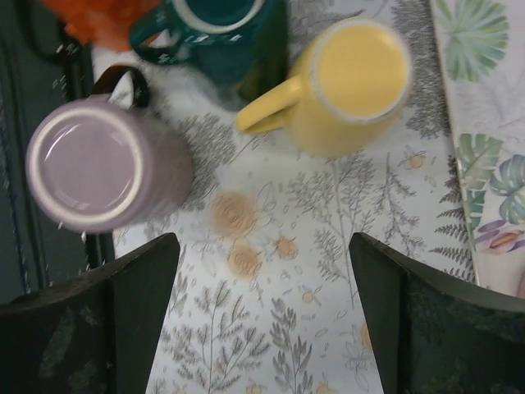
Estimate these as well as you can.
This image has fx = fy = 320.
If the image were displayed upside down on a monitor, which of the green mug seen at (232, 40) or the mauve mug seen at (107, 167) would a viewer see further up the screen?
the mauve mug
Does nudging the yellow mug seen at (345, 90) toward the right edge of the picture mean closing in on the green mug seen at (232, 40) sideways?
no
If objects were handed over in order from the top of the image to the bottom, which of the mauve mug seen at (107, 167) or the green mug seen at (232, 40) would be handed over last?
the mauve mug
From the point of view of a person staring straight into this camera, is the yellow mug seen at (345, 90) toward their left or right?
left
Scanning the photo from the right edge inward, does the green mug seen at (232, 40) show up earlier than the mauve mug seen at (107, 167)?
yes
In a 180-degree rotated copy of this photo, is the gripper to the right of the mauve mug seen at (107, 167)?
no
